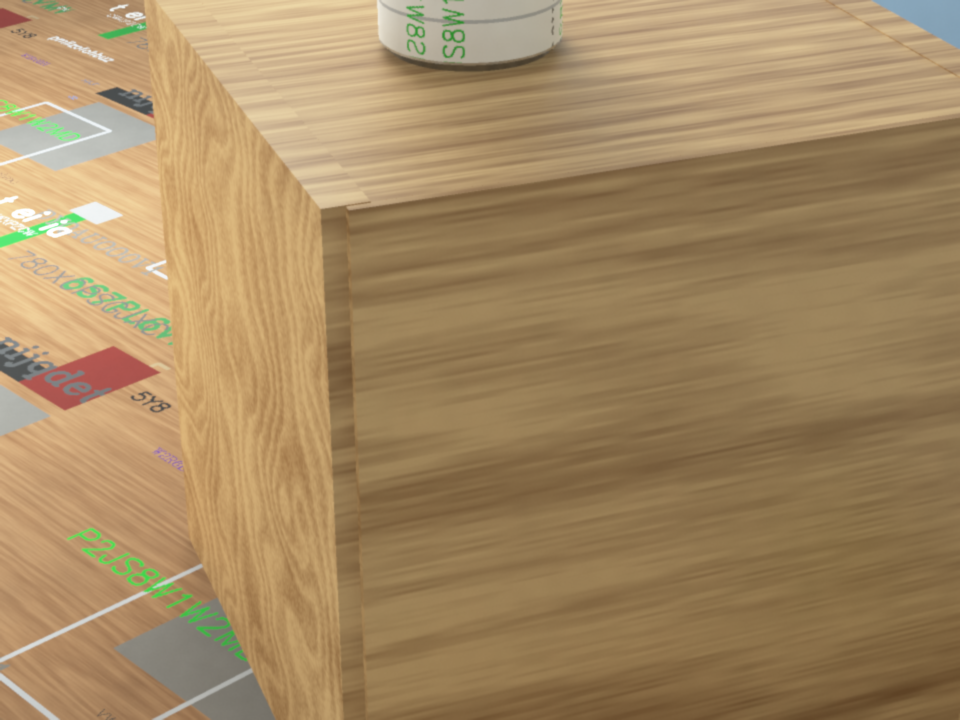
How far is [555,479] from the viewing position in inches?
30.25

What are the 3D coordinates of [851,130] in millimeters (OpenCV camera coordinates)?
(134, -83, 752)

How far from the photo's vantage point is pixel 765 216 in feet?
2.464

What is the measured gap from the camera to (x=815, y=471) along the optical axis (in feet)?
2.664

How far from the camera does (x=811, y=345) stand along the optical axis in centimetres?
78.4

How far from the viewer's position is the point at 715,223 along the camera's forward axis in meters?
0.745

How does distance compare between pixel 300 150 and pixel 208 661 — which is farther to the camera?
pixel 208 661

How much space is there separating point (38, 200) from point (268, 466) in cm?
65.5

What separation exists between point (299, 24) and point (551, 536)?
0.804 ft

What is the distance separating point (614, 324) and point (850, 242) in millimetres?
97

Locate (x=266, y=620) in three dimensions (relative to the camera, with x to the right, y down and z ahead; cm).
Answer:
(-9.2, 11.2, 89.4)

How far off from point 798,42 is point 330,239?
24.6cm

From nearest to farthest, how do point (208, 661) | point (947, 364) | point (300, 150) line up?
point (300, 150)
point (947, 364)
point (208, 661)

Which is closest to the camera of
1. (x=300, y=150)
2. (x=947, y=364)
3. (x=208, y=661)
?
(x=300, y=150)

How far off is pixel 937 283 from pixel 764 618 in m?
0.152

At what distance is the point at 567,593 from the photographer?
31.25 inches

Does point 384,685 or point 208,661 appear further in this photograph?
point 208,661

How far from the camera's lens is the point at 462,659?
789 mm

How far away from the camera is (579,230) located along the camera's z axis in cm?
72.5

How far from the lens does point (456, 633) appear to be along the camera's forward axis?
2.569ft

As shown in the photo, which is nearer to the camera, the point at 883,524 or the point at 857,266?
the point at 857,266

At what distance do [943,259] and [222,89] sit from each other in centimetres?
28.3

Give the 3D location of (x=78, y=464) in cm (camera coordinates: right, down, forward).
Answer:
(-21.5, 5.6, 111.1)
